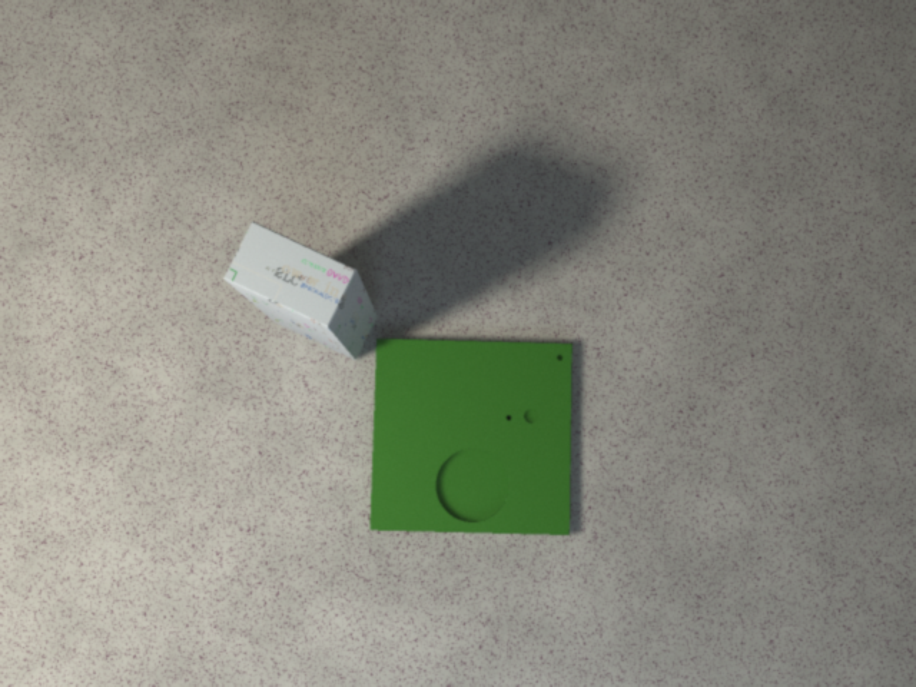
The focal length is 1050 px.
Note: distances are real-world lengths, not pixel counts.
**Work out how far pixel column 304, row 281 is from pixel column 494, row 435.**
~235 millimetres

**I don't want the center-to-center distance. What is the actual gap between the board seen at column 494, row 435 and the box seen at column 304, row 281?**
~8 millimetres

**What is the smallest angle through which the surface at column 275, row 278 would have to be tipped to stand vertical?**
~90 deg

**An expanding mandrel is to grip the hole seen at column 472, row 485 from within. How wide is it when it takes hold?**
~55 millimetres

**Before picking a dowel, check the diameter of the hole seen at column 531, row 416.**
~11 millimetres

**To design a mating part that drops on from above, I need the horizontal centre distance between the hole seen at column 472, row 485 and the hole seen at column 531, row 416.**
~68 millimetres

